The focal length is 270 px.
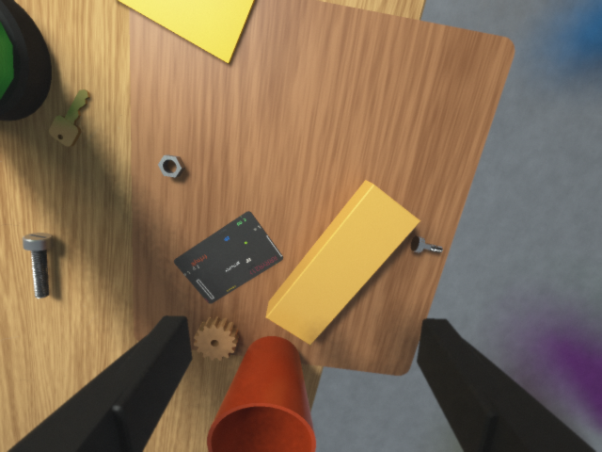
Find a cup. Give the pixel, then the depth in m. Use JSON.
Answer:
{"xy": [265, 386], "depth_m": 0.202}

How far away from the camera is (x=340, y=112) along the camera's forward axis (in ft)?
0.698

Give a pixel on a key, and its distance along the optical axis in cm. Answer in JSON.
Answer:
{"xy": [70, 121], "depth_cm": 21.2}

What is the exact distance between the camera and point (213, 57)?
202 mm

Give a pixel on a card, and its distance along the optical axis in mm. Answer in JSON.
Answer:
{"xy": [229, 258], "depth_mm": 246}

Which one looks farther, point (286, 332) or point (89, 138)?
point (286, 332)

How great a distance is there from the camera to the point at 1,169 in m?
0.225

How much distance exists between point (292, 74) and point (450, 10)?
0.938m

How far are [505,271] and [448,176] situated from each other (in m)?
1.102

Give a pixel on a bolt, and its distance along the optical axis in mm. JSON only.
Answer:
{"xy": [420, 245], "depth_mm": 229}

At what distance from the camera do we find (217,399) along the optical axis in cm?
29.3

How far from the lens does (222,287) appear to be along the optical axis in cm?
25.4

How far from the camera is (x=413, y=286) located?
0.838ft

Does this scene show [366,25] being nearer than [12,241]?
Yes

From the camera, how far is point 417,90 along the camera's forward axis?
0.684ft

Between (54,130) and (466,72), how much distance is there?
0.320 meters

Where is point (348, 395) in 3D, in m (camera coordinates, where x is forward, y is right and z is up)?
(1.235, 0.215, -0.765)

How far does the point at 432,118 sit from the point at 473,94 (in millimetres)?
34

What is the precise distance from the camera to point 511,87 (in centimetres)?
88.3

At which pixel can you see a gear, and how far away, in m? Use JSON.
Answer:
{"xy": [216, 338], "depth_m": 0.255}

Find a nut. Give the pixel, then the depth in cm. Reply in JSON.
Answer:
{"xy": [166, 169], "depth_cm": 21.9}

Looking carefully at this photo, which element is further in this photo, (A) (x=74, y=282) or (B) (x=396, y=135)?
(A) (x=74, y=282)

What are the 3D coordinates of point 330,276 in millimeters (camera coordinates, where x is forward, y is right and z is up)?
(222, 24, -41)
